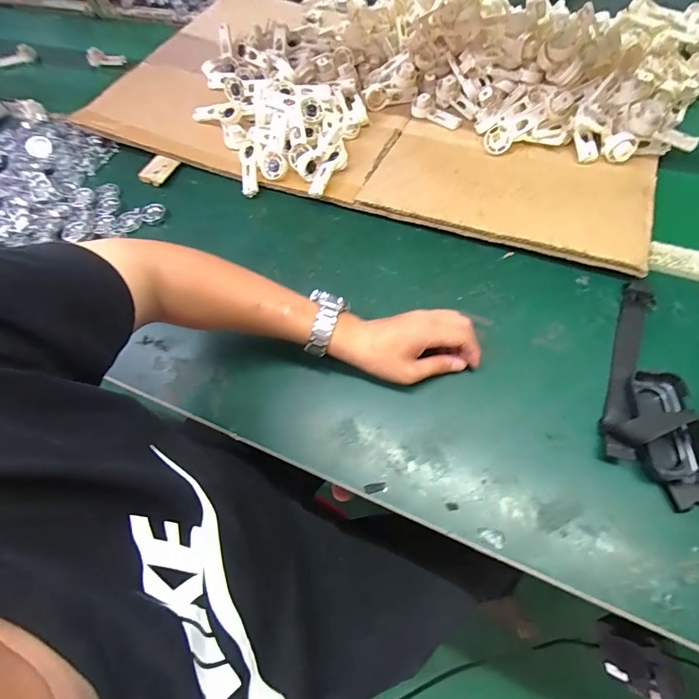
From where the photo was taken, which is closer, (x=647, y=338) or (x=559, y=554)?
(x=559, y=554)

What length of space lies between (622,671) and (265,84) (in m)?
1.019

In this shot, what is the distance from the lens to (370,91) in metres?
0.670

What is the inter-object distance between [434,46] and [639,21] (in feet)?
1.356

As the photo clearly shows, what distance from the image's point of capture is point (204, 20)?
88.9 centimetres

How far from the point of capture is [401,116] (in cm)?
67.3

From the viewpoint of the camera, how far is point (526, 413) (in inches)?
16.69

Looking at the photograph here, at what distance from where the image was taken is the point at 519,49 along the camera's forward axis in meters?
0.599

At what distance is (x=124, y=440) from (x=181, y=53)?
0.866 metres

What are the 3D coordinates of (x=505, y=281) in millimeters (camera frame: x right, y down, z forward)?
(205, -90, 503)

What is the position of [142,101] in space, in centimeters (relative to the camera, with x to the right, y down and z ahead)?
(-40.2, -48.1, 74.5)

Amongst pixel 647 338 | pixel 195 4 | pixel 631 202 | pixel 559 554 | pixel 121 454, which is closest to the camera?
pixel 121 454

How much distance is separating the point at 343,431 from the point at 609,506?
10.86 inches

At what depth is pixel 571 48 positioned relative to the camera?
1.886 ft

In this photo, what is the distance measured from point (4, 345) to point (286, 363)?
0.960ft

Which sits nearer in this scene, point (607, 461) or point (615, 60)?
point (607, 461)

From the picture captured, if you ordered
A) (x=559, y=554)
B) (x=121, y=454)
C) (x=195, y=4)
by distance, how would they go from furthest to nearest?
(x=195, y=4)
(x=559, y=554)
(x=121, y=454)

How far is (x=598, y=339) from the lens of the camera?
0.455 m

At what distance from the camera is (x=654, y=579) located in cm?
34.5

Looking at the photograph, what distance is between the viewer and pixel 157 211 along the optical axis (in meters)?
0.618

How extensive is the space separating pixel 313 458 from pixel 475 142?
561 millimetres

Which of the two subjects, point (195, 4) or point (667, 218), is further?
point (195, 4)

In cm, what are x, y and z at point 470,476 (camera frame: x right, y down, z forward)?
(12.6, 13.3, 40.2)
